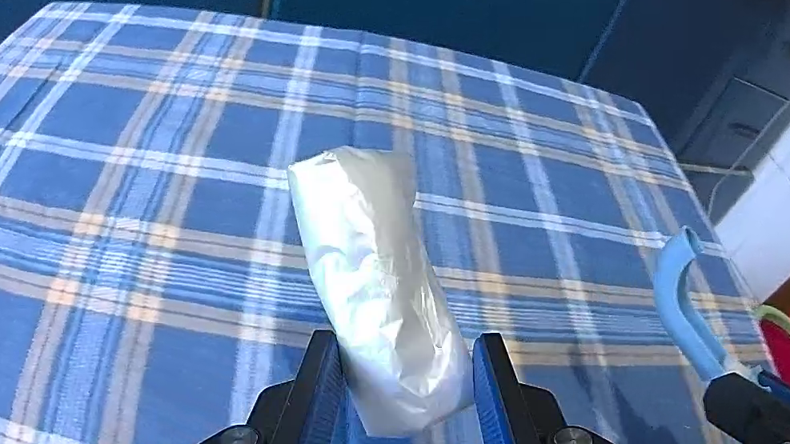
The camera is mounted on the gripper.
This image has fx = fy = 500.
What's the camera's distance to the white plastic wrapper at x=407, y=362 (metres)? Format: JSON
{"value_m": 0.113}
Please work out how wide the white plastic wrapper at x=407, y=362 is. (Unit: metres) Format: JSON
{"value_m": 0.029}
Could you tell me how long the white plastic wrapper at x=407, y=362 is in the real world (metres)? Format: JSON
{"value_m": 0.072}
